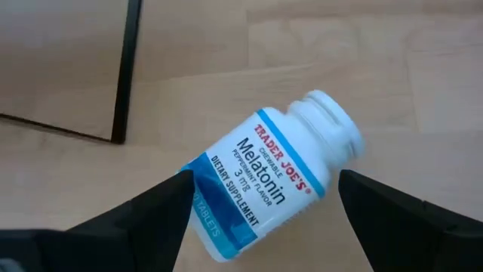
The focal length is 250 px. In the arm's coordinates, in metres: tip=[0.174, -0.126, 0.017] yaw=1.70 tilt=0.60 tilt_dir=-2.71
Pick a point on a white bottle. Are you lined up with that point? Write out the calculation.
White bottle: at (262, 170)
Where the gripper would land if it went straight down: (266, 179)
Gap right in the picture: about 0.000 m
Gap up in the picture: about 0.003 m
Picture right, in the arm's axes = (cos(yaw), sin(yaw)) = (cos(1.70), sin(1.70)) = (-0.129, 0.992)
Picture up, in the arm's axes = (-sin(yaw), cos(yaw)) = (-0.992, -0.129)
Move = gap right * picture right + gap up * picture up = 0.000 * (-0.129, 0.992) + 0.003 * (-0.992, -0.129) = (-0.003, 0.000) m
Target = tip + move = (0.174, -0.126) + (-0.003, 0.000) = (0.171, -0.126) m
Distance to move = sqrt((-0.003)^2 + 0.000^2) = 0.003 m
Lined up (within 0.02 m)? 0.003 < 0.02, so yes
